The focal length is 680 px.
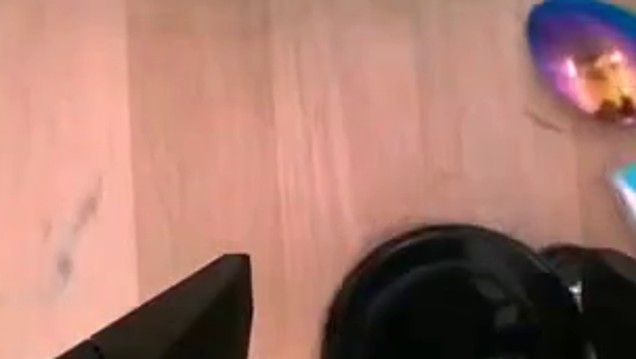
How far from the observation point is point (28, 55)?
0.23m

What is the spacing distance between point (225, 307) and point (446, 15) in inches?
5.97

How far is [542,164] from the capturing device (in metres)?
0.21

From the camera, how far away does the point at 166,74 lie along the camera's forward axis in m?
0.22

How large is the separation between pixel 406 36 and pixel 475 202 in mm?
57

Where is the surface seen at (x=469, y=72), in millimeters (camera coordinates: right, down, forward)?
(48, -34, 214)

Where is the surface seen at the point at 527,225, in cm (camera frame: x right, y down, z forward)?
(6.6, 1.4, 21.0)

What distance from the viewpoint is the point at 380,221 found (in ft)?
0.70

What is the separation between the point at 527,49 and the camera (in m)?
0.21

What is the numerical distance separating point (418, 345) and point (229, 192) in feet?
0.40

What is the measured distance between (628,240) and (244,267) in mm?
150

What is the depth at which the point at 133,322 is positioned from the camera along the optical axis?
0.264 ft

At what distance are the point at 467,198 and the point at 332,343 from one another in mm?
111

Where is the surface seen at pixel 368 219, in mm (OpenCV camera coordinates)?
(16, 12, 214)

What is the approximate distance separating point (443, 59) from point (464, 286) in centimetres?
12.1

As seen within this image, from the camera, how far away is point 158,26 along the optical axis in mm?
223

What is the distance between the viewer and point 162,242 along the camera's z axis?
21.9 cm

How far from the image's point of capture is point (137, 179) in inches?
8.70
